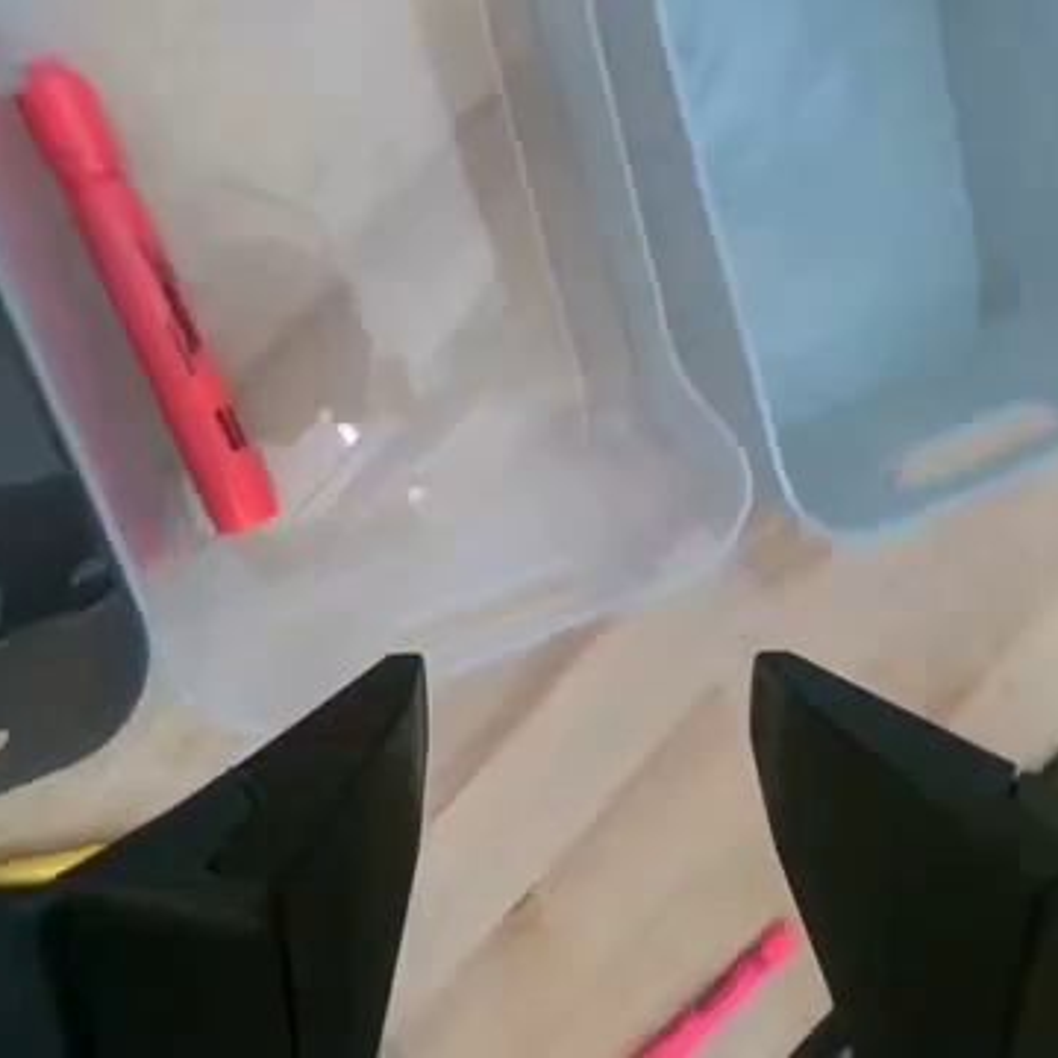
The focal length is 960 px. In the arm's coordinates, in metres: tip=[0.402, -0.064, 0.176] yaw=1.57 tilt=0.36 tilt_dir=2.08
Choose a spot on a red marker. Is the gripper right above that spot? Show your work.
Red marker: at (63, 113)
Where the gripper would land: (351, 501)
Error right in the image ≈ -0.069 m
Error up in the image ≈ 0.097 m
Image right, in the arm's axes = (cos(yaw), sin(yaw)) = (cos(1.57), sin(1.57)) = (0.001, 1.000)
Image up, in the arm's axes = (-sin(yaw), cos(yaw)) = (-1.000, 0.001)
Move = error right · image right + error up · image up = -0.069 · (0.001, 1.000) + 0.097 · (-1.000, 0.001) = (-0.097, -0.069) m
Target = tip + move = (0.402, -0.064) + (-0.097, -0.069) = (0.305, -0.133) m
Distance to move = √((-0.097)² + (-0.069)²) = 0.119 m
Lined up (within 0.02 m)? 0.119 ≥ 0.02, so no
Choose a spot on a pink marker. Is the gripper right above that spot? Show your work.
Pink marker: at (774, 944)
Where the gripper would land: (351, 501)
Error right in the image ≈ 0.157 m
Error up in the image ≈ -0.180 m
Image right, in the arm's axes = (cos(yaw), sin(yaw)) = (cos(1.57), sin(1.57)) = (0.001, 1.000)
Image up, in the arm's axes = (-sin(yaw), cos(yaw)) = (-1.000, 0.001)
Move = error right · image right + error up · image up = 0.157 · (0.001, 1.000) + (-0.180) · (-1.000, 0.001) = (0.180, 0.157) m
Target = tip + move = (0.402, -0.064) + (0.180, 0.157) = (0.582, 0.093) m
Distance to move = √(0.180² + 0.157²) = 0.239 m
Lined up (within 0.02 m)? 0.239 ≥ 0.02, so no
